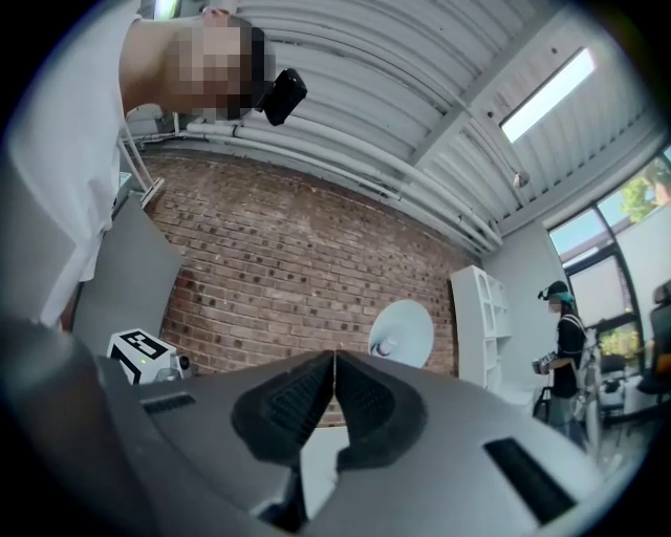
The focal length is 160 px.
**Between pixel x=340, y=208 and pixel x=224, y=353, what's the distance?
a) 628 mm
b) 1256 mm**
b

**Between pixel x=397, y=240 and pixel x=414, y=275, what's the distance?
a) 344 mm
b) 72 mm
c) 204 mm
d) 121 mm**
a

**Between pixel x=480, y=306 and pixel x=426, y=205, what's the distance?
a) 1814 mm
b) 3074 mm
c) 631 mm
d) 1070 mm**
d

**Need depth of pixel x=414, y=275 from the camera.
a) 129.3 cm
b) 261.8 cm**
a

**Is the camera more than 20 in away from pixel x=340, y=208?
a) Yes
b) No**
a

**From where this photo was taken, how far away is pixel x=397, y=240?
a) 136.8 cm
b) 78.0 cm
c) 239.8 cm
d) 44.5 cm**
a

